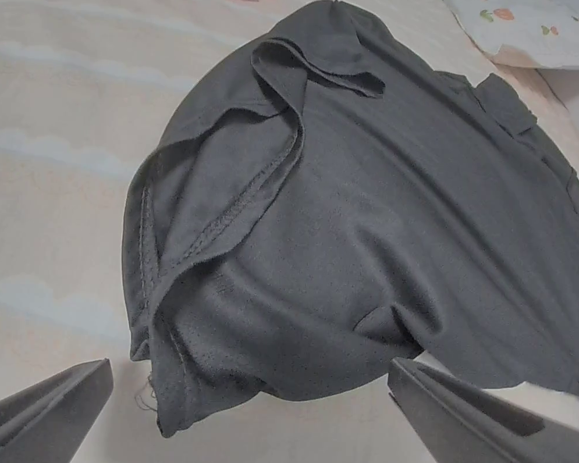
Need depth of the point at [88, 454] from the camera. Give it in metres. Roughly 0.083 metres from the viewpoint.
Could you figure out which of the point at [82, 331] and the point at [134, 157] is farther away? The point at [134, 157].
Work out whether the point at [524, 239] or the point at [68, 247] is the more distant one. I think the point at [524, 239].
